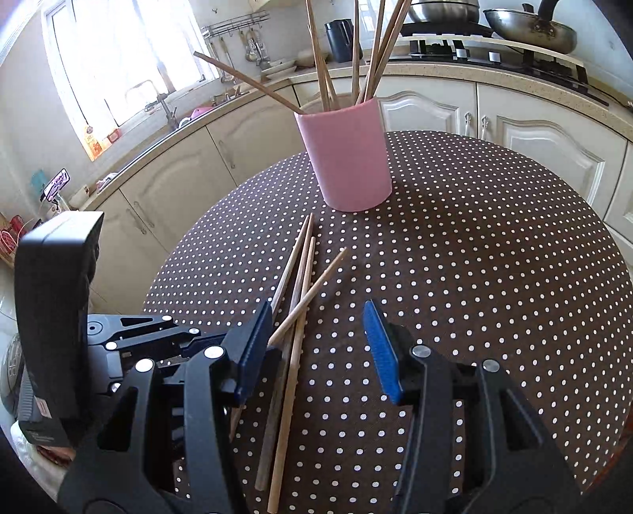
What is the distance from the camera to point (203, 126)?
0.81 m

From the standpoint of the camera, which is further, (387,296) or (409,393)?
(387,296)

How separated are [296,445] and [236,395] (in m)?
0.10

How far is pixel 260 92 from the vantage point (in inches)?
34.65

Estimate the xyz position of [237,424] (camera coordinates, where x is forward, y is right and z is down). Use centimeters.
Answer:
(13.4, -5.8, 13.1)

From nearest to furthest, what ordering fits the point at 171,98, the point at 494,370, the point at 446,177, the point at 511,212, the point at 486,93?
1. the point at 494,370
2. the point at 511,212
3. the point at 446,177
4. the point at 486,93
5. the point at 171,98

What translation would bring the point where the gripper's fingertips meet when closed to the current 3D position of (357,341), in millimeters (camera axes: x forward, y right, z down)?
(32, 26, 32)

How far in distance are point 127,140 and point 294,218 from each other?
1.43 meters

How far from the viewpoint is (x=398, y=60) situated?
567mm

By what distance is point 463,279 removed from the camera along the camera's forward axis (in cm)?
16.6

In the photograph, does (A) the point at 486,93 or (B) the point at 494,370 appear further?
(A) the point at 486,93

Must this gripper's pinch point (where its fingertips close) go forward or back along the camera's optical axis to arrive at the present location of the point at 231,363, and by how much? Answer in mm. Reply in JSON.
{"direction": "back", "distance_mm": 53}

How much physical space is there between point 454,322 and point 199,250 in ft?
0.97

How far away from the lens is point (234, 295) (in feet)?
0.73

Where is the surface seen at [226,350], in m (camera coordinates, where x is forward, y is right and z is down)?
(0.079, -0.034, 0.039)

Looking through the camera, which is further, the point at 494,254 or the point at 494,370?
the point at 494,254

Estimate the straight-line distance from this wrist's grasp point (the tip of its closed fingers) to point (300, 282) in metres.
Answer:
0.08

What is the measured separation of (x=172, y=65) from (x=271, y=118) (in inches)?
36.00

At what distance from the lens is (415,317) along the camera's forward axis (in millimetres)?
160

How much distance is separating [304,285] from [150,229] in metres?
0.95

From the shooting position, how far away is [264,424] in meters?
0.13

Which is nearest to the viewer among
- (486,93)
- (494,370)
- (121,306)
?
(494,370)

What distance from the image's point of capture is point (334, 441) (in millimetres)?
114

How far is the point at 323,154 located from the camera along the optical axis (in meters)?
0.21

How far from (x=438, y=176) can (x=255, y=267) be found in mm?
234

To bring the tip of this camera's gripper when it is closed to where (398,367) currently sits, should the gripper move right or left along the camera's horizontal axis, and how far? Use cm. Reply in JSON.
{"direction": "right", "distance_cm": 2.6}

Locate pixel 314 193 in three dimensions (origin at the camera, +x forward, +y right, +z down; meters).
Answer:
(0.304, -0.005, -0.063)
